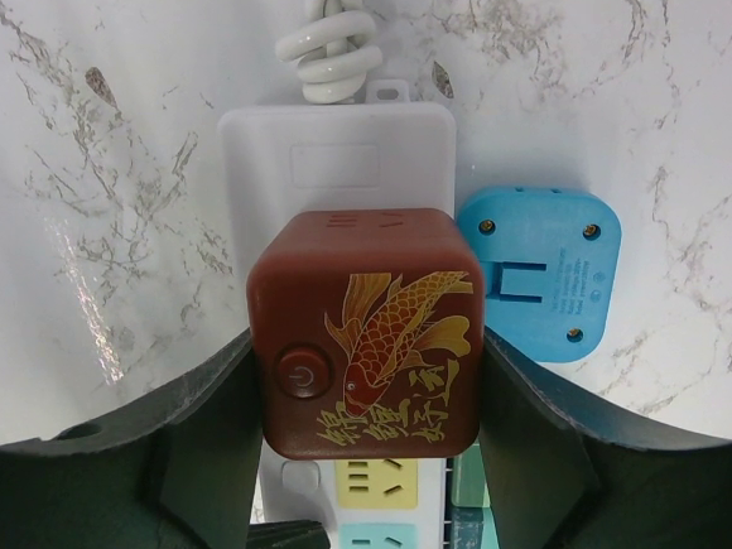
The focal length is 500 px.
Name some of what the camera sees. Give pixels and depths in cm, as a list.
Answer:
- red plug [366, 330]: 11.7 cm

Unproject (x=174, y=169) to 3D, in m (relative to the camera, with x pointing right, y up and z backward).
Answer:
(-0.076, 0.041, -0.196)

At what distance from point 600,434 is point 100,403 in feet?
0.76

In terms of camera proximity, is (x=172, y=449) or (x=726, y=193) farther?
(x=726, y=193)

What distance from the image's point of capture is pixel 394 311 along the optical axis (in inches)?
4.54

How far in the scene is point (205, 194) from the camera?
0.650 ft

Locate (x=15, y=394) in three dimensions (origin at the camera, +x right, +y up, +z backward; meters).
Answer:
(-0.166, -0.057, -0.235)

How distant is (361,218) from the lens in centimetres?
15.6

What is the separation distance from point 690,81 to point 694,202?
4.6 cm

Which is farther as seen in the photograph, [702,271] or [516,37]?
[702,271]

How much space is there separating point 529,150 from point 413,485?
14.2 cm

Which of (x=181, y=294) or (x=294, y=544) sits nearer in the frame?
(x=294, y=544)

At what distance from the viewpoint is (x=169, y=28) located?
0.585 ft

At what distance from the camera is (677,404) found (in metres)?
0.22

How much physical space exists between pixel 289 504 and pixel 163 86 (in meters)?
0.18

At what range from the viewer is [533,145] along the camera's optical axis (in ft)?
0.61

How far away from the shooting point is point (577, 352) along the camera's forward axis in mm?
184

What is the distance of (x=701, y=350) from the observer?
209 millimetres
